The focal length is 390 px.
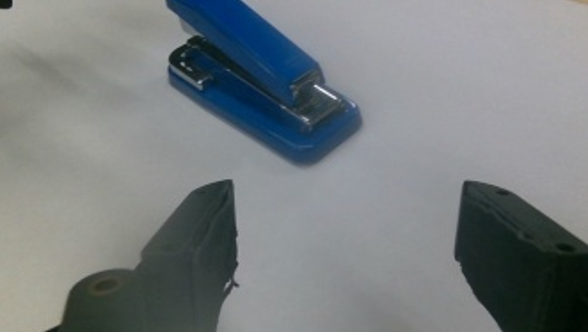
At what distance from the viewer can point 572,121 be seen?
20.0 centimetres

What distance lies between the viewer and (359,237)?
0.166m

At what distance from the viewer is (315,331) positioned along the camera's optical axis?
141mm

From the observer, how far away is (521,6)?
0.935 feet

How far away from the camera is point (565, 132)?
195 millimetres

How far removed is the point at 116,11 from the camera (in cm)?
35.0

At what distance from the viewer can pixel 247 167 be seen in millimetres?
202

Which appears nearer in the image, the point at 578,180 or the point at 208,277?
the point at 208,277

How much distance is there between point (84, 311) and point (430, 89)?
216 mm

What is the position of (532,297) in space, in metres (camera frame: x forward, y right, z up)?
(0.068, 0.044, -0.024)

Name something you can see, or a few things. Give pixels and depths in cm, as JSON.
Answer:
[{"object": "stapler", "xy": [260, 68], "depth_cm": 19.6}]

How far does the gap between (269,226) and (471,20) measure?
22.0 centimetres

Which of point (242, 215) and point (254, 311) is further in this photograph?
point (242, 215)

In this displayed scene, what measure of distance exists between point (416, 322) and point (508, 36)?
0.707 ft

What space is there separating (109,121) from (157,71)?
5.4cm

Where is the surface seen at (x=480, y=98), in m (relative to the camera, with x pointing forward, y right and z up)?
(0.220, 0.108, 0.039)

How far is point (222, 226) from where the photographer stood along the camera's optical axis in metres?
0.086

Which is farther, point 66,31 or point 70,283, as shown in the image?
point 66,31
